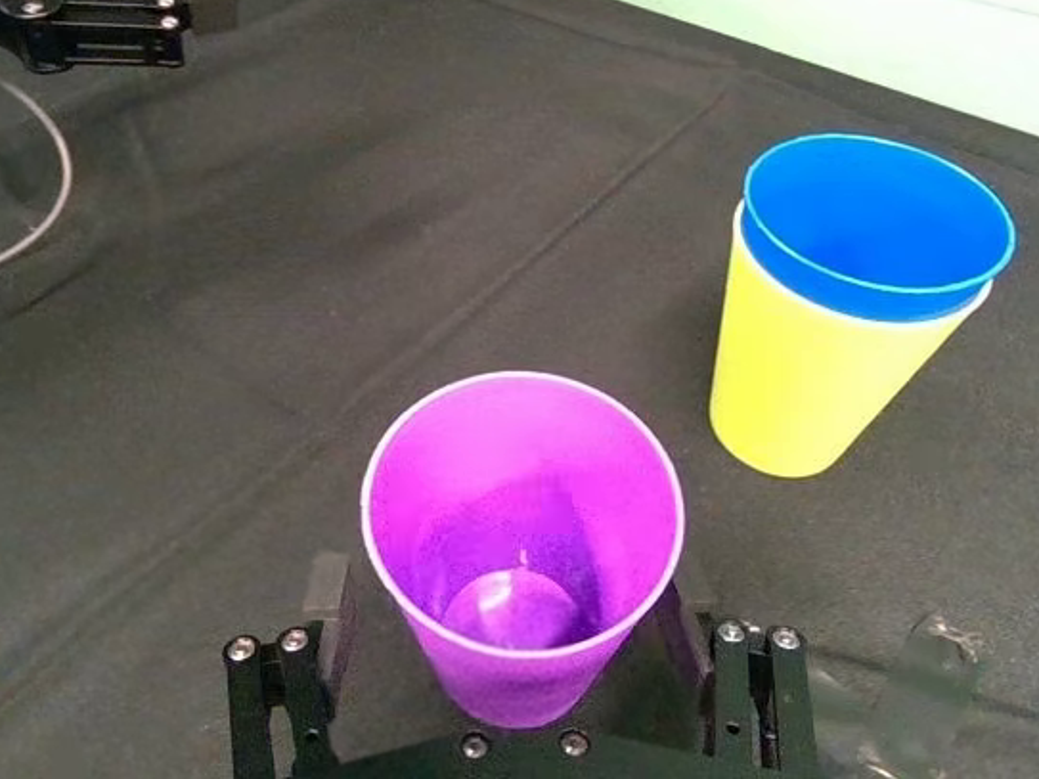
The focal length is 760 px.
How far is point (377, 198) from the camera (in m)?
0.352
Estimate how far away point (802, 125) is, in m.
0.379
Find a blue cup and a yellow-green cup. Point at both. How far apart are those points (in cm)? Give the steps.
Blue cup: at (875, 226), depth: about 21.9 cm
Yellow-green cup: at (804, 387), depth: about 20.5 cm
Offset in the image plane: about 5.4 cm
Depth offset = 21.9 - 20.5 = 1.4 cm
Distance = sqrt(offset in the image plane^2 + depth offset^2) = sqrt(5.4^2 + 1.4^2) = 5.6 cm
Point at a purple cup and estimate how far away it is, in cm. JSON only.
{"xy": [525, 552], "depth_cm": 21.6}
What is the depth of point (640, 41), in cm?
44.5
